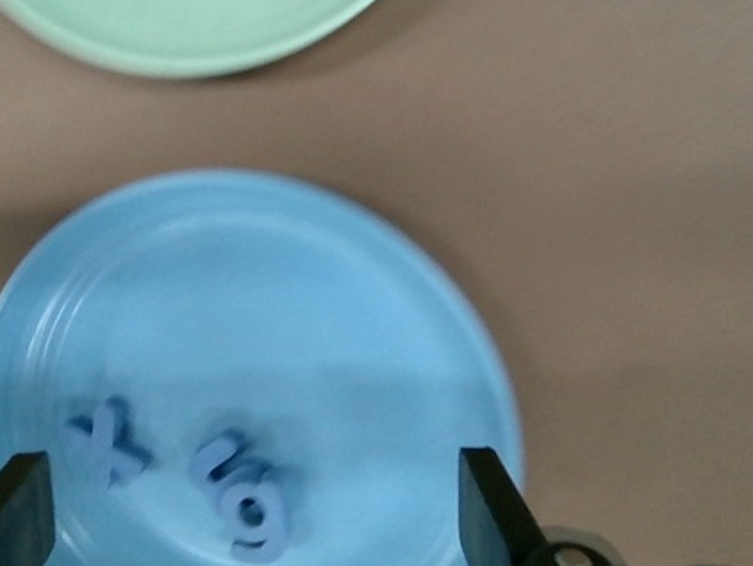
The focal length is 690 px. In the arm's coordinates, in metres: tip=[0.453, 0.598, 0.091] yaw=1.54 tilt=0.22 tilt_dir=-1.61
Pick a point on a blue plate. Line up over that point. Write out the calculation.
Blue plate: pixel (264, 295)
Spot straight below the gripper: (326, 344)
Error right in the image ~ -0.022 m
Error up in the image ~ 0.018 m
Image right, in the arm's axes = (cos(yaw), sin(yaw)) = (cos(1.54), sin(1.54)) = (0.031, 1.000)
Image up, in the arm's axes = (-sin(yaw), cos(yaw)) = (-1.000, 0.031)
Move = error right * image right + error up * image up = -0.022 * (0.031, 1.000) + 0.018 * (-1.000, 0.031) = (-0.019, -0.021) m
Target = tip + move = (0.453, 0.598) + (-0.019, -0.021) = (0.434, 0.577) m
Length of the move = sqrt((-0.019)**2 + (-0.021)**2) = 0.028 m
Already lined up (within 0.02 m)? 0.028 >= 0.02, so no
